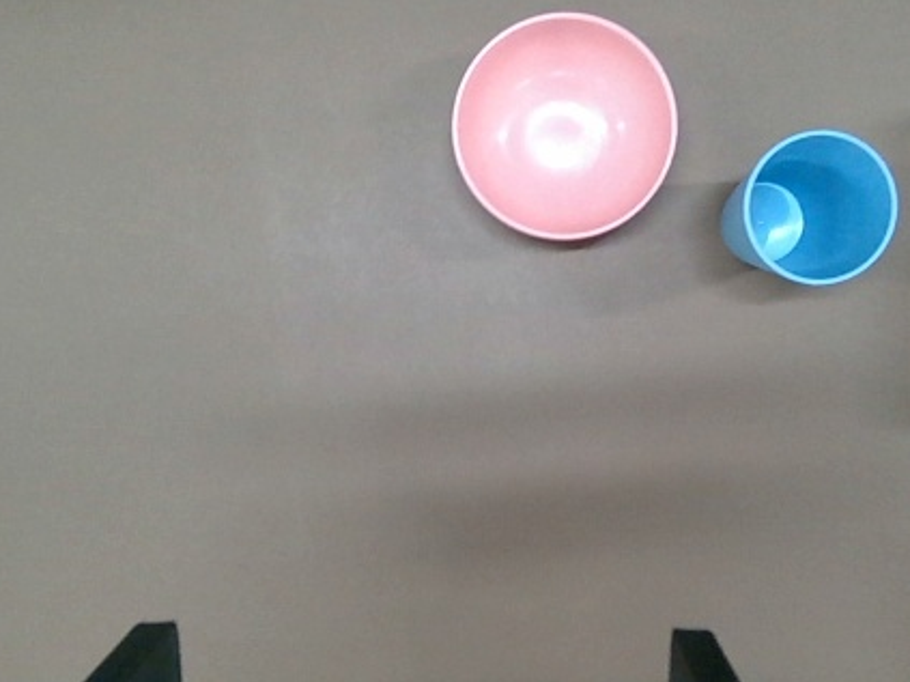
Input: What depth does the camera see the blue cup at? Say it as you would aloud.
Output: fifty-four centimetres
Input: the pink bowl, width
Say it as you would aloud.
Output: fourteen centimetres
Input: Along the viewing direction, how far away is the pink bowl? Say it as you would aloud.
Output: fifty-four centimetres
